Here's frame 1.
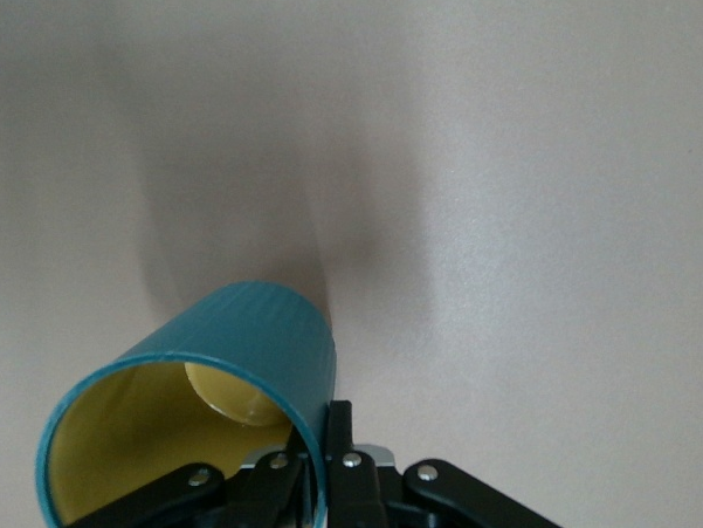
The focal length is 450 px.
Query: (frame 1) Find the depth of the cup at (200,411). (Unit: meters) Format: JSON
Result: {"estimate_m": 0.195}
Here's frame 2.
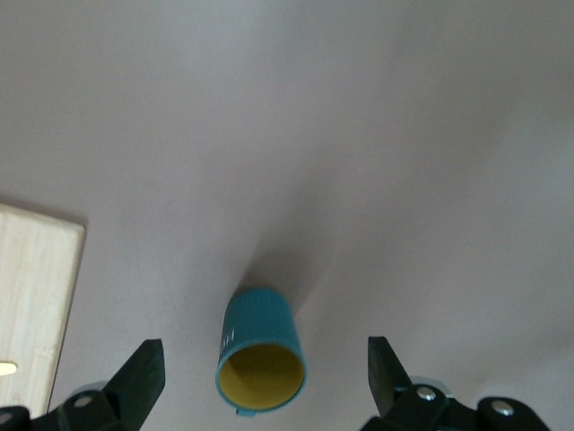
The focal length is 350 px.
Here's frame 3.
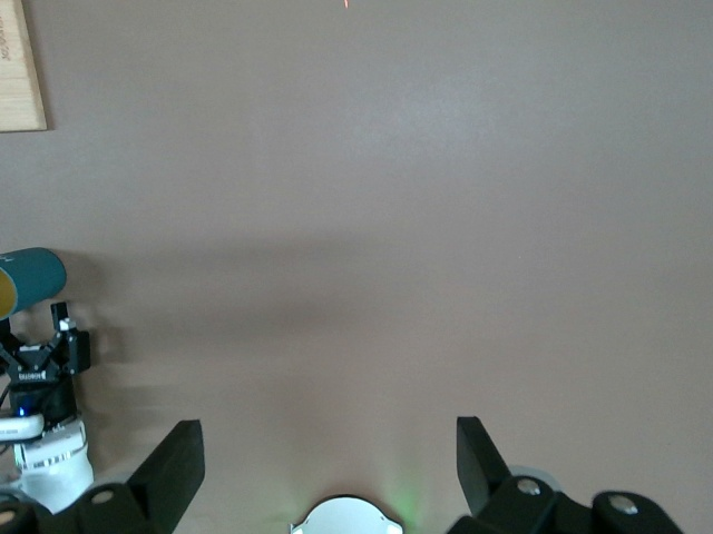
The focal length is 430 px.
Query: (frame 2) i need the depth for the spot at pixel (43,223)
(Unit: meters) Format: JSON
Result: {"estimate_m": 0.325}
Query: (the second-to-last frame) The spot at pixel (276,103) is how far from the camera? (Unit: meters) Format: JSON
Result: {"estimate_m": 0.323}
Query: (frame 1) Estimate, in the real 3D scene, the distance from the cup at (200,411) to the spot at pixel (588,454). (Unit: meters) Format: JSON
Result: {"estimate_m": 0.191}
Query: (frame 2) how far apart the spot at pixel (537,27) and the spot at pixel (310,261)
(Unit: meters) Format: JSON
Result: {"estimate_m": 0.318}
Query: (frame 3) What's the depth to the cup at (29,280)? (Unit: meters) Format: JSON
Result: {"estimate_m": 0.548}
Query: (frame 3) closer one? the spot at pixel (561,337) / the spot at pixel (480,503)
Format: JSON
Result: {"estimate": "spot at pixel (480,503)"}
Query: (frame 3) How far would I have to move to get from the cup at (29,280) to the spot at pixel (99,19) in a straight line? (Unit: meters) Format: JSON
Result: {"estimate_m": 0.348}
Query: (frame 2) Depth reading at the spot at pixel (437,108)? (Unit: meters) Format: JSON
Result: {"estimate_m": 0.342}
